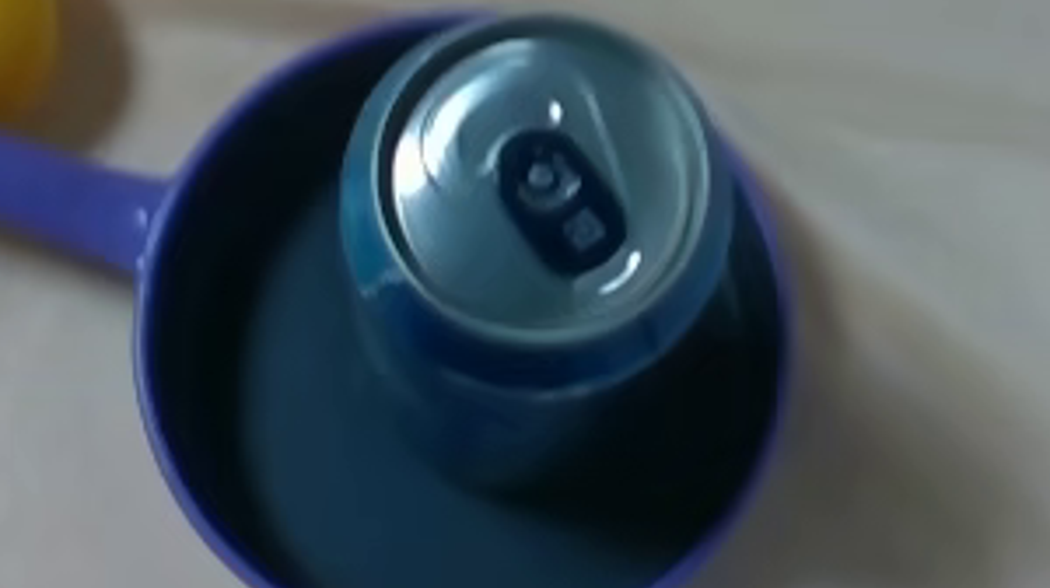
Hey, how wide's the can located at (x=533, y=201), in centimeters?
Roughly 6.5 centimeters
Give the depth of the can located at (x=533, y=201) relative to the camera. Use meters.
Roughly 0.339 meters
